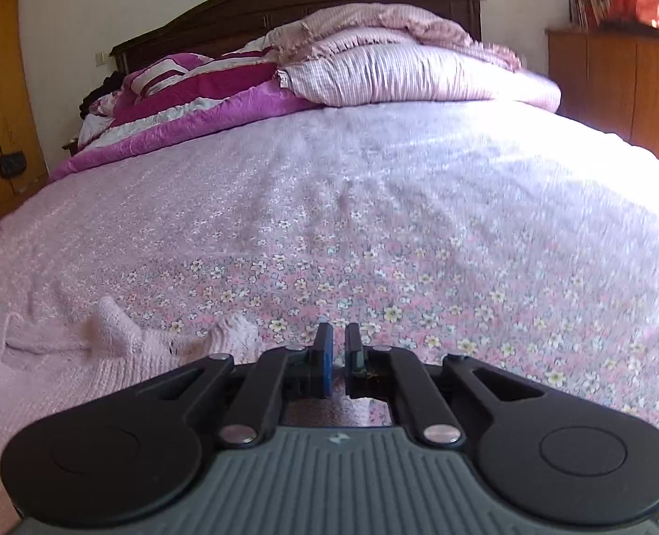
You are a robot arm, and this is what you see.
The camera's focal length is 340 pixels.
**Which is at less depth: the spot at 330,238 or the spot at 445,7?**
The spot at 330,238

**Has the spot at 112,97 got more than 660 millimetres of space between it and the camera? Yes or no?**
Yes

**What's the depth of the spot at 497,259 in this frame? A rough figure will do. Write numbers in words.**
Two hundred thirty millimetres

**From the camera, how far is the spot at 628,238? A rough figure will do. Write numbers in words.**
Two hundred twenty-four millimetres

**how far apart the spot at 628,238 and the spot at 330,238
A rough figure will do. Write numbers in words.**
Two hundred seventy-five millimetres

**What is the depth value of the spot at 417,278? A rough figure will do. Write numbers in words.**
Two hundred twenty-six millimetres

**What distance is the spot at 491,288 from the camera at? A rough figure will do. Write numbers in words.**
Two hundred five millimetres

